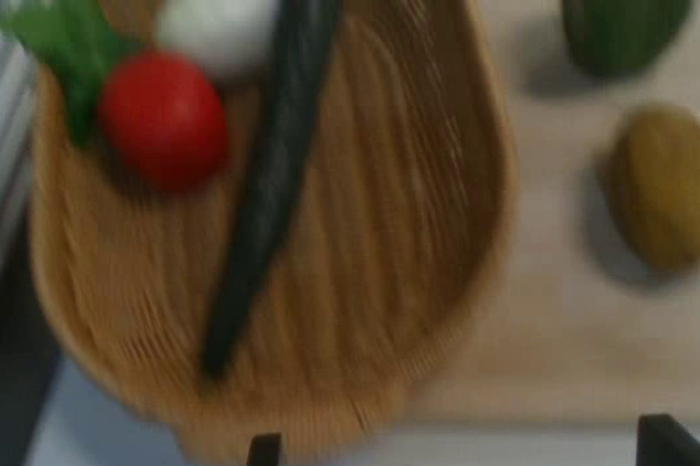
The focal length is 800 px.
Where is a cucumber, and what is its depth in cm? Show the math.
Position in the image: (270, 186)
Edge pixels: (244, 182), (298, 195)
Size in pixels = √((298 - 244)² + (195 - 182)²) = 56 px
Real size ≈ 3.3 cm
Distance = focal length · real size / size in pixels = 800 · 3.3 / 56 = 47.1 cm
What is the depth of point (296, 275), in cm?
48.6
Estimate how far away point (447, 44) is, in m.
0.47
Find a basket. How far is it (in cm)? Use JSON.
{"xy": [415, 264], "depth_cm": 46.3}
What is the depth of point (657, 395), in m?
0.42
